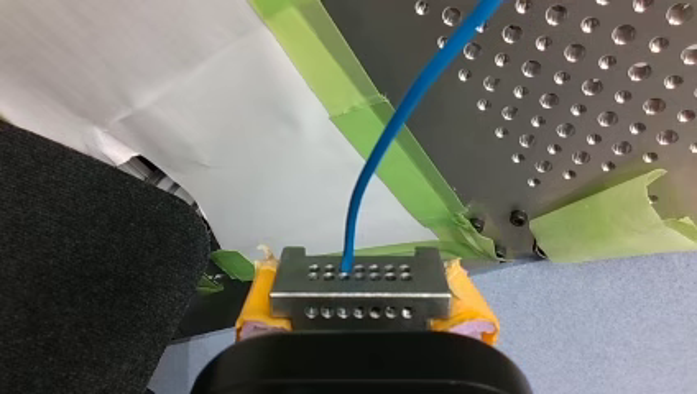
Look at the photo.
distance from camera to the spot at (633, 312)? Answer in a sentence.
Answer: That's 33.8cm.
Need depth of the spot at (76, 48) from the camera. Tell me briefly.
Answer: Somewhere near 37.4cm.
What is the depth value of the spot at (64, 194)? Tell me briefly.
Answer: Roughly 47.8cm.
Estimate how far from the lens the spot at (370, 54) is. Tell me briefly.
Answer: Somewhere near 26.1cm.
